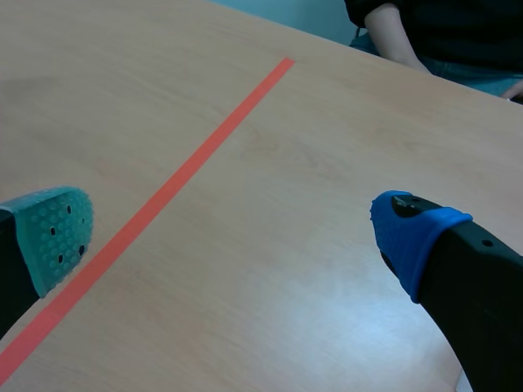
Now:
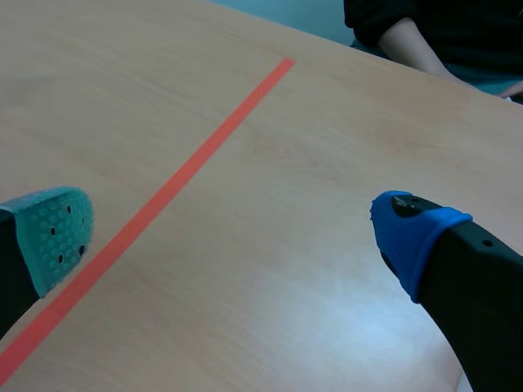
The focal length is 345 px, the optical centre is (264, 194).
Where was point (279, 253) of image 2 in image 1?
[278, 252]
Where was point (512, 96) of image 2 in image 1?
[512, 96]
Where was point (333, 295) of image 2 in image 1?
[332, 295]
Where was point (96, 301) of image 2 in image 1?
[95, 300]
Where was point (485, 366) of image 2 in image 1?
on the gripper
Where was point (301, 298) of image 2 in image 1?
[300, 298]
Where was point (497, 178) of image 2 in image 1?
[496, 178]
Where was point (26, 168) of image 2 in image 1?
[26, 168]
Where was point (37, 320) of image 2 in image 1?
[36, 320]
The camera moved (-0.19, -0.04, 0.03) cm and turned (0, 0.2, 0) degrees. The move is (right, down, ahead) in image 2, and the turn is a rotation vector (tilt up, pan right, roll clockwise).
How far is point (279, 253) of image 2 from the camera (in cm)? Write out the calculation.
In image 1: (278, 252)
Lens distortion: small
Corrected for the turn = (278, 252) rotated by (0, -0.2, 0) degrees = (277, 252)
Disparity in x = 277 - 279 = -2 px, too small to triangulate
Estimated depth ≈ 35.1 cm
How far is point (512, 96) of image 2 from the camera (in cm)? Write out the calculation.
In image 1: (512, 96)
Lens distortion: small
Corrected for the turn = (512, 96) rotated by (0, -0.2, 0) degrees = (510, 96)
Disparity in x = 510 - 512 = -2 px, too small to triangulate
Estimated depth ≈ 72.4 cm
